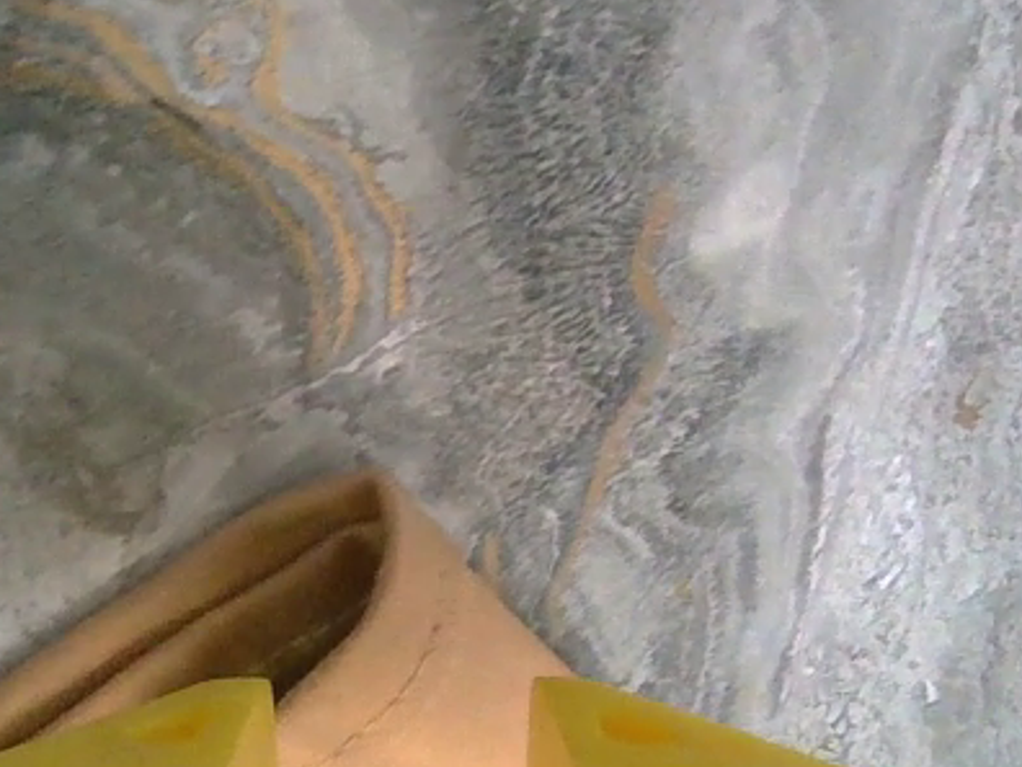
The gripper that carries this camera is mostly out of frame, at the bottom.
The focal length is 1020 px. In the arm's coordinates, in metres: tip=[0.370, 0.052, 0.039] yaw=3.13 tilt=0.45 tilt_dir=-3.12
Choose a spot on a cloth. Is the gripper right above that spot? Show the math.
Cloth: at (336, 595)
Where the gripper would land: (349, 653)
Error right in the picture ≈ 0.001 m
Error up in the picture ≈ 0.002 m
Picture right, in the arm's axes = (cos(yaw), sin(yaw)) = (cos(3.13), sin(3.13)) = (-1.000, 0.012)
Picture up, in the arm's axes = (-sin(yaw), cos(yaw)) = (-0.012, -1.000)
Move = error right × picture right + error up × picture up = 0.001 × (-1.000, 0.012) + 0.002 × (-0.012, -1.000) = (-0.001, -0.002) m
Target = tip + move = (0.370, 0.052) + (-0.001, -0.002) = (0.369, 0.050) m
Distance to move = √((-0.001)² + (-0.002)²) = 0.002 m
Lined up (within 0.02 m)? 0.002 < 0.02, so yes
